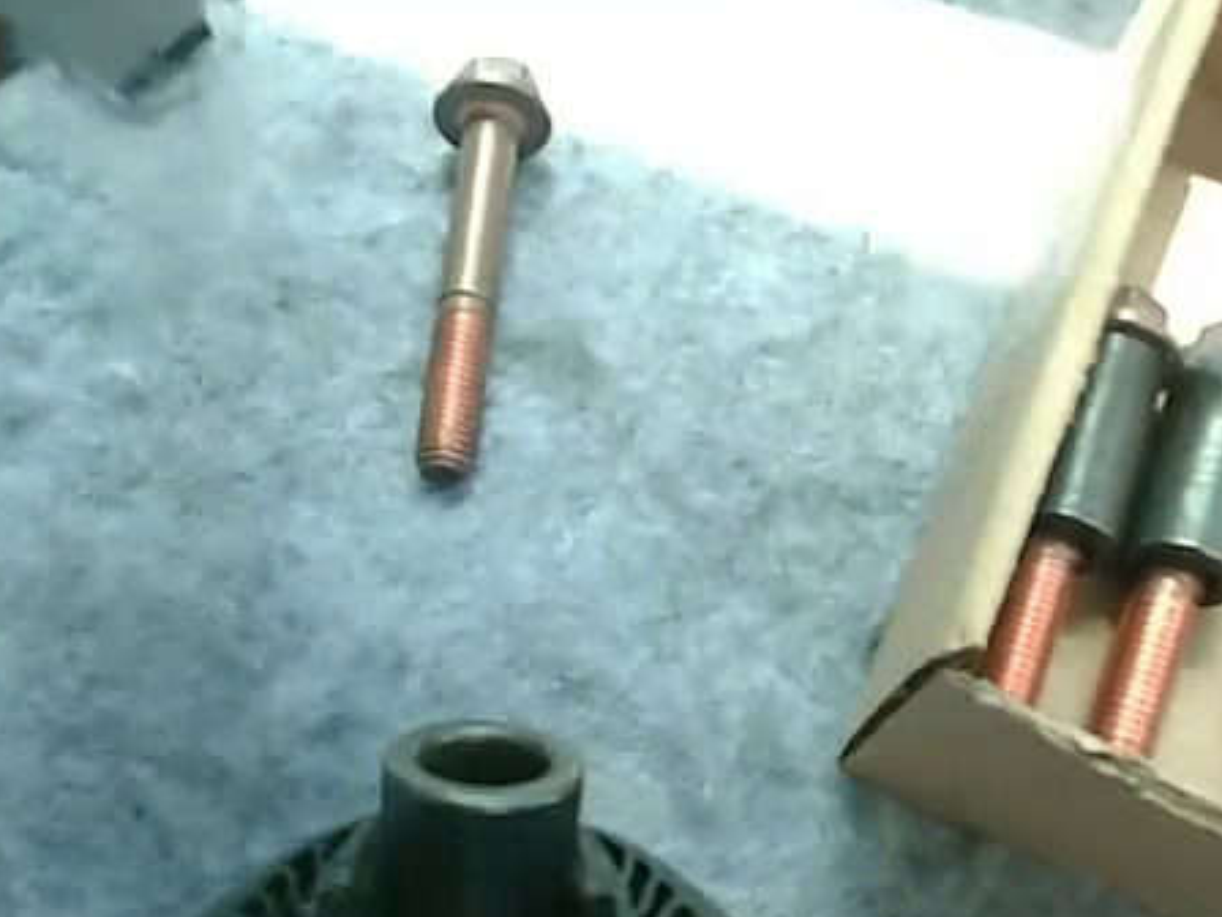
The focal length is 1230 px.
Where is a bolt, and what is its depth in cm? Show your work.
Position in the image: (492, 113)
Opposite edges: (473, 467), (495, 58)
Apparent span = sqrt((495 - 473)**2 + (467 - 58)**2) = 410 px
Actual span ~ 7.0 cm
Distance from the camera = focal length * actual span / apparent span = 1230 * 7.0 / 410 = 21.0 cm
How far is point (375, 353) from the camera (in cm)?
20.4
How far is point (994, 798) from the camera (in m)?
0.160
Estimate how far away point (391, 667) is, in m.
0.184
